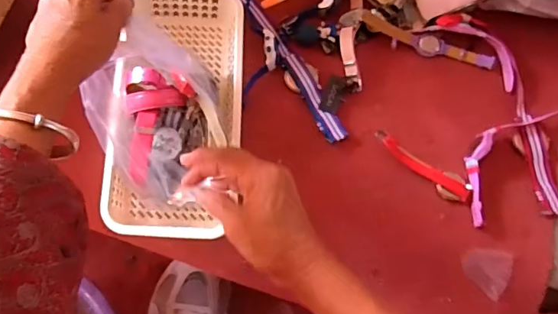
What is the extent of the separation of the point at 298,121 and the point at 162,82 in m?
0.166

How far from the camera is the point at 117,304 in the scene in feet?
2.103

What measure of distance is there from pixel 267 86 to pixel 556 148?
31.6 cm

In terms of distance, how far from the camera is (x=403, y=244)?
543 mm

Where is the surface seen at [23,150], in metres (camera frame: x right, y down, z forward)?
(-0.133, -0.003, 0.240)

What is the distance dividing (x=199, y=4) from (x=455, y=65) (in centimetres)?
30.6

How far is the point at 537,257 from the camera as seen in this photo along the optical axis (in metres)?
0.561

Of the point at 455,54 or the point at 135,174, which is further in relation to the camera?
the point at 455,54

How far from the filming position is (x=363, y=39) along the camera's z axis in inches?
23.52

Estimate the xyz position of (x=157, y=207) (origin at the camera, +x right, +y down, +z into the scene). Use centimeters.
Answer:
(-12.7, 5.2, 50.4)

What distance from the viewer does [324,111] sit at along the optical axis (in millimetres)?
564

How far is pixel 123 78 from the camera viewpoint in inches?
19.30

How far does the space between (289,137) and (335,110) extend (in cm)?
6.1

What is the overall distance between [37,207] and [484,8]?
21.64 inches

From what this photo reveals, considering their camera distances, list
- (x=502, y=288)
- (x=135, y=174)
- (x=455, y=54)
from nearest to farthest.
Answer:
(x=135, y=174) < (x=502, y=288) < (x=455, y=54)

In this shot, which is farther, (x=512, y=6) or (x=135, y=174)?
(x=512, y=6)

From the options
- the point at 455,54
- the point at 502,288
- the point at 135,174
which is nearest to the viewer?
the point at 135,174

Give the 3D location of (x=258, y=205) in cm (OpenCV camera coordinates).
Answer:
(-1.6, 3.4, 36.4)

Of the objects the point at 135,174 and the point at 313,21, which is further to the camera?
the point at 313,21

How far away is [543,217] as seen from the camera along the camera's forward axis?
0.571m

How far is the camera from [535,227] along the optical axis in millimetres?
567

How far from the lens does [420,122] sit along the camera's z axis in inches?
22.99

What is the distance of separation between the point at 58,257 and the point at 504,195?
475mm
